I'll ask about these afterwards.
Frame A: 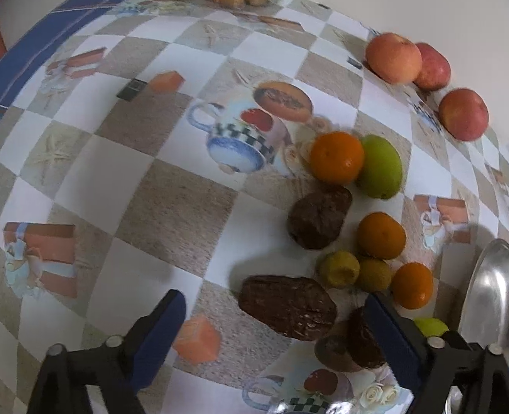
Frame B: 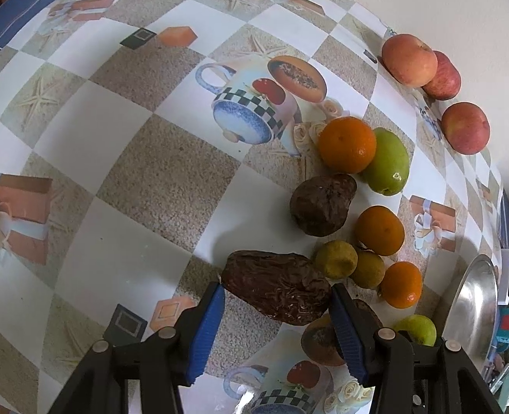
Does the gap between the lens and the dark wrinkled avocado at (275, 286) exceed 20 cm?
No
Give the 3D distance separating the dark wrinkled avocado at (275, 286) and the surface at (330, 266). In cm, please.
4.4 cm
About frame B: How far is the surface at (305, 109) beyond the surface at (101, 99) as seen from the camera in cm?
4.4 cm
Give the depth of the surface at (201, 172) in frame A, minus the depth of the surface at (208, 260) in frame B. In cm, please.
3.3 cm
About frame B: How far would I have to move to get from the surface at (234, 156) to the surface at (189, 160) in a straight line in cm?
2.8 cm
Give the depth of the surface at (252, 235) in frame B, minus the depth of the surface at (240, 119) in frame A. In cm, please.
-4.0 cm
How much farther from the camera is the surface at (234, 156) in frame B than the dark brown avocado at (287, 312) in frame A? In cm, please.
2.8 cm
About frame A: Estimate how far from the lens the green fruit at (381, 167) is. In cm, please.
14.9 cm
